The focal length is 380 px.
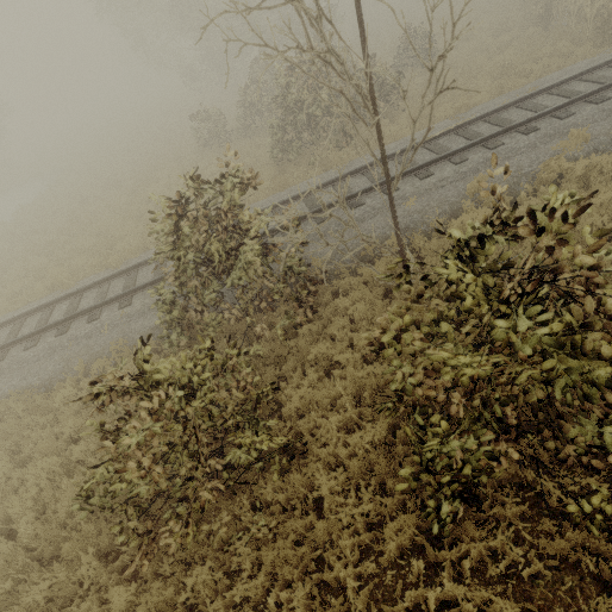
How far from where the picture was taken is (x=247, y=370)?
6.50 meters

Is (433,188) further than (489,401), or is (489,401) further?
(433,188)

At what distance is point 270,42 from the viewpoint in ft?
94.3

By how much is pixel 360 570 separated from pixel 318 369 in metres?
3.61

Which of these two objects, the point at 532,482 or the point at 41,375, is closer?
the point at 532,482

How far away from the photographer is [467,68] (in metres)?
17.6

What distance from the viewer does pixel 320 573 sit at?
15.5ft

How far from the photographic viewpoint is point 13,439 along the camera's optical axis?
8666 millimetres

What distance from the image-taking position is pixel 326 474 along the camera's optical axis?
5692 mm

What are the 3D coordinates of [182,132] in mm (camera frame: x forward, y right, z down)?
(27206, -8361, -11669)

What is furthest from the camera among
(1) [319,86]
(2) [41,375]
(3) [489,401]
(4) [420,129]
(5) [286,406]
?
(1) [319,86]

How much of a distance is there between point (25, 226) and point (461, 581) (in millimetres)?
28195

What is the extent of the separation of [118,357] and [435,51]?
67.6 feet

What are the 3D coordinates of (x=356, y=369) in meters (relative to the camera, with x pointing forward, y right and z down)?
(6.82, 0.93, 1.18)

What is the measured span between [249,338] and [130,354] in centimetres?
336

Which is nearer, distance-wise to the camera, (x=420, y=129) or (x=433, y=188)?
(x=433, y=188)

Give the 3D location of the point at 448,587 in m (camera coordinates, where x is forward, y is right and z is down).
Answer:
(4.11, 1.64, 3.25)

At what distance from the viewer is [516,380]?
10.5 ft

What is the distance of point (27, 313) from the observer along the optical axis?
1251 cm

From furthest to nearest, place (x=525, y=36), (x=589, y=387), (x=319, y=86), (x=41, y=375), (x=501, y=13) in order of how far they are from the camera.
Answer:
1. (x=501, y=13)
2. (x=525, y=36)
3. (x=319, y=86)
4. (x=41, y=375)
5. (x=589, y=387)

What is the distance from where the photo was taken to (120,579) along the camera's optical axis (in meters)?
5.70
